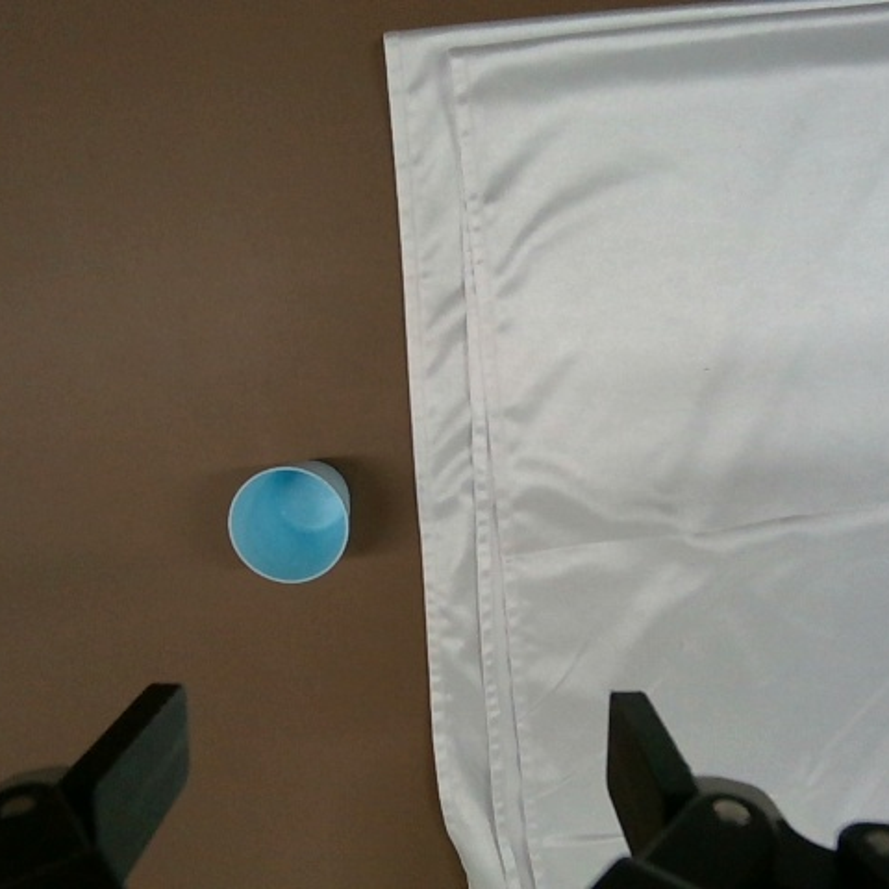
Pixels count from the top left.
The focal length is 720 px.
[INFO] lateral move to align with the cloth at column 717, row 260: right 0.204 m
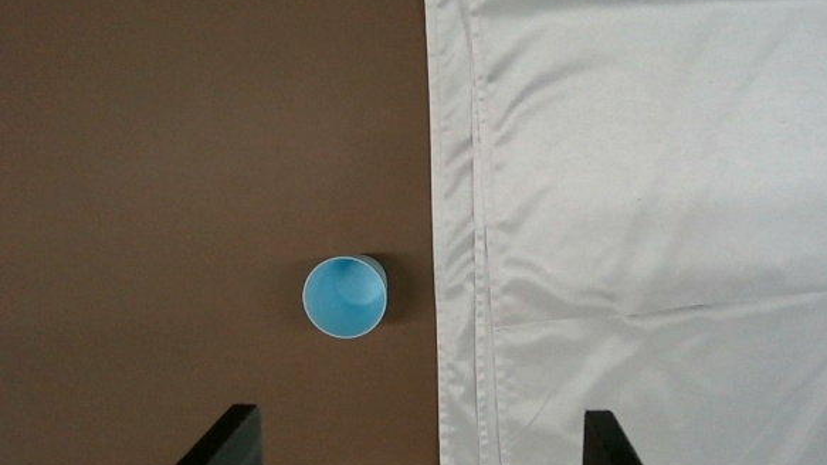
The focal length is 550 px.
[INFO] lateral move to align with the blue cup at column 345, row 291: left 0.111 m
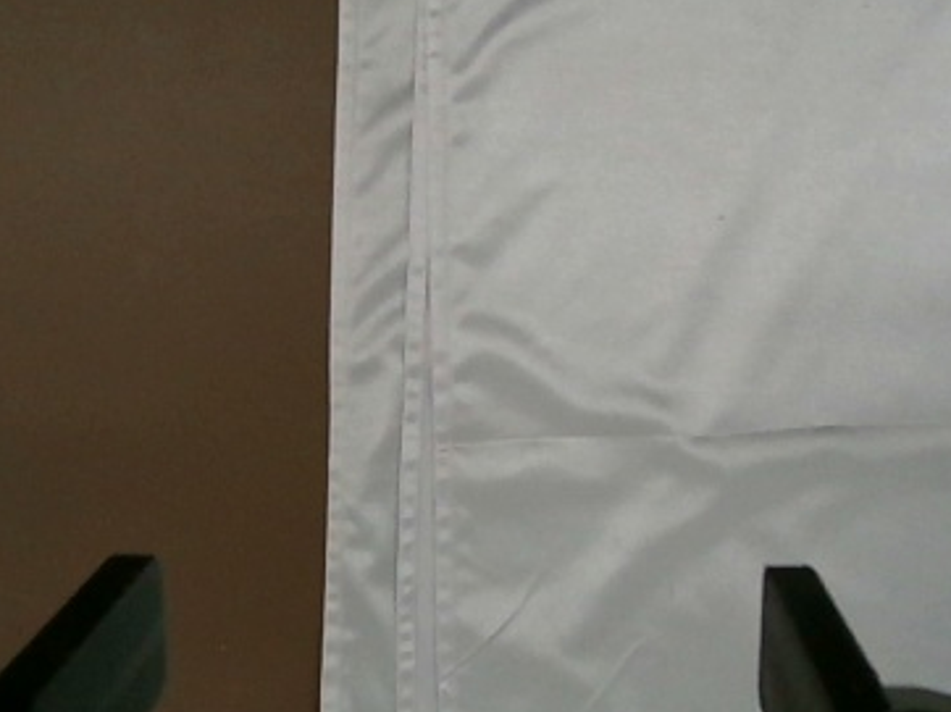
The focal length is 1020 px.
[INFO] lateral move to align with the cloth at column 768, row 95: right 0.142 m
